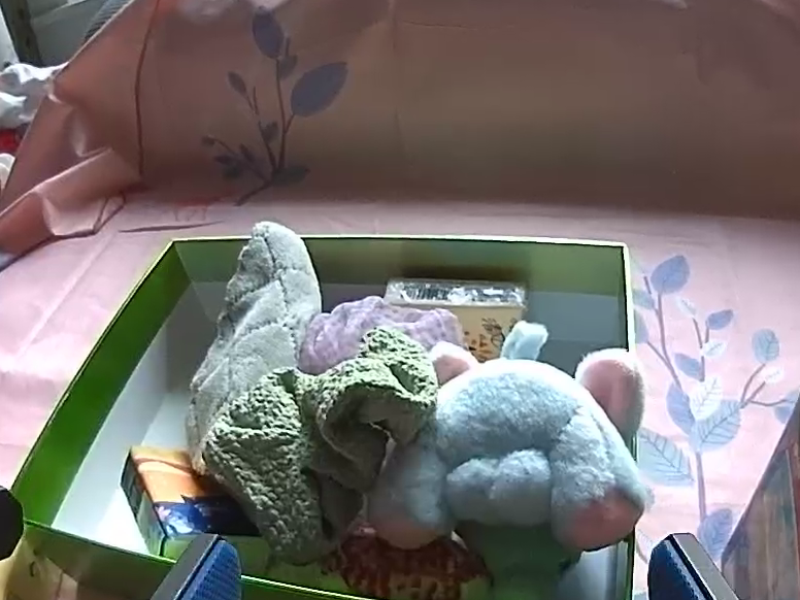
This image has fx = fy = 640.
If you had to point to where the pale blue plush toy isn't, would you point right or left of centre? left
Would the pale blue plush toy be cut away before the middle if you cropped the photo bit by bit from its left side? no
